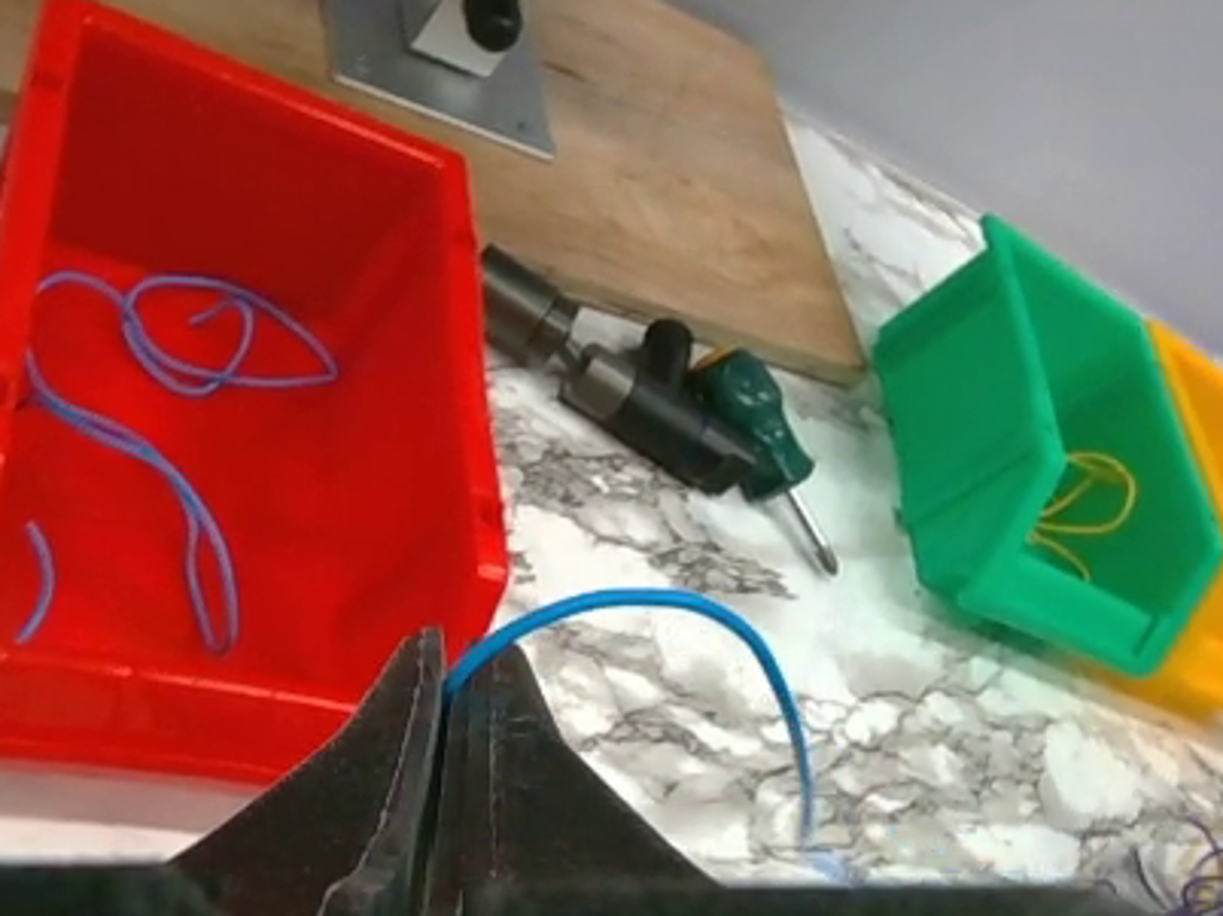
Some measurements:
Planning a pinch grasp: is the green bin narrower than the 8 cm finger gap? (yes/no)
No.
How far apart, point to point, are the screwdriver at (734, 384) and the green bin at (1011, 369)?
13.0 cm.
